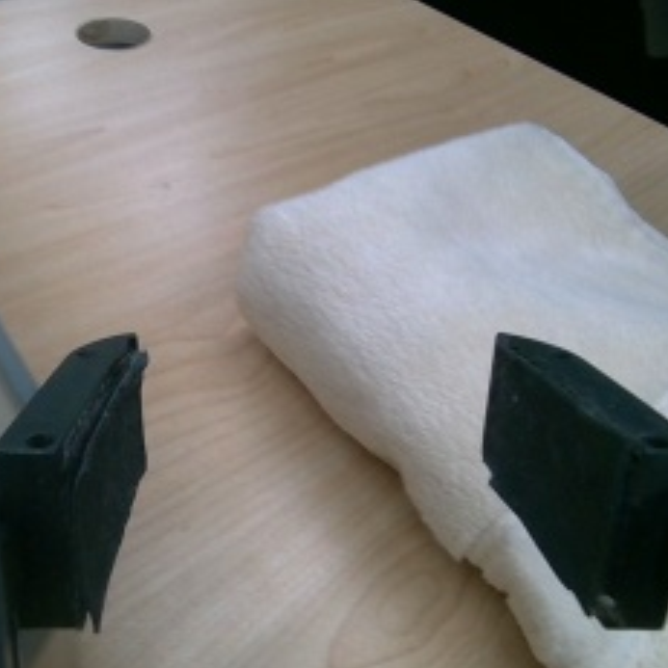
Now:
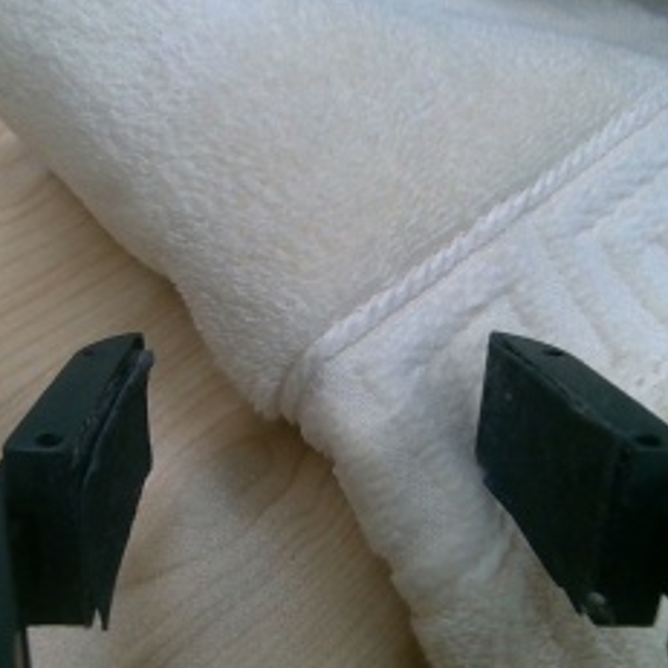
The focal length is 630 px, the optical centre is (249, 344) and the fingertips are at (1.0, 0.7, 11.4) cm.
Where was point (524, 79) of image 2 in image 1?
[628, 349]
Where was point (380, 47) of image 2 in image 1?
[536, 324]
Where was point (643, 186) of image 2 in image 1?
out of view
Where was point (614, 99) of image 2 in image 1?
out of view
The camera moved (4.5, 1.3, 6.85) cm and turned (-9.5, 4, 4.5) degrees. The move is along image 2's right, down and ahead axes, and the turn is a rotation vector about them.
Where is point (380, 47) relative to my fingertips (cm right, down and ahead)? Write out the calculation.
In image 1: (536, 324)
Lens distortion: small
Corrected for the turn = (536, 324) rotated by (9.5, -4, -4.5) degrees = (483, 199)
Disparity in y = 199 − 47 = 152 px
Pixels from centre = 199 − 344 = -145 px
Depth = (focal length × move down − pixels from centre × move ahead) ÷ disparity = (630 × 1.3 − (-145) × 6.85) ÷ 152 = (819 − (-993.25)) ÷ 152 = 1812.25 ÷ 152 = 11.9 cm
Right of the camera = (x − centre x) × depth ÷ focal length = (380 − 249) × 11.9 ÷ 630 = 2.5 cm
Down from the camera = (y − centre y) × depth ÷ focal length = (47 − 344) × 11.9 ÷ 630 = -5.6 cm
Offset = (right, down, depth) − fingertips = (2.5, -5.6, 11.9) − (1.0, 0.7, 11.4) = (1.5, -6.3, 0.5) cm
Would the fingertips close on that exact spot? no
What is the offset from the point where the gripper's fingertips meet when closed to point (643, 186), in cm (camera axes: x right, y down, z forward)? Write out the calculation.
In image 1: out of view, so can't triangulate
Estimated depth ≈ 11.5 cm
Right of the camera = (x − centre x) × depth ÷ focal length = (643 − 249) × 11.5 ÷ 630 = 7.2 cm
Down from the camera = (y − centre y) × depth ÷ focal length = (186 − 344) × 11.5 ÷ 630 = -2.9 cm
Offset = (right, down, depth) − fingertips = (7.2, -2.9, 11.5) − (1.0, 0.7, 11.4) = (6.2, -3.6, 0.1) cm
Would the fingertips close on that exact spot? no
